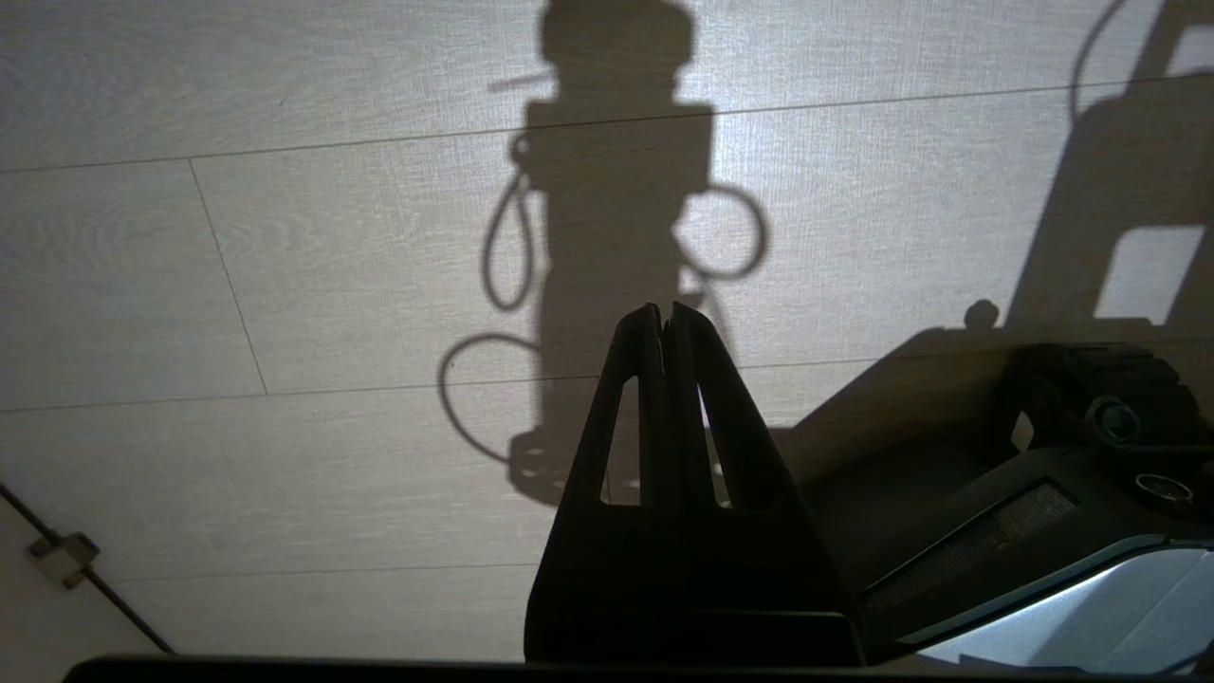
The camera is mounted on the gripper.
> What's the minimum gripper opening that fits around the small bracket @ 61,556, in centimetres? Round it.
It's about 5 centimetres across.
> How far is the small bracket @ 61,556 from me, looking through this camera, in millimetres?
Looks like 578 millimetres.
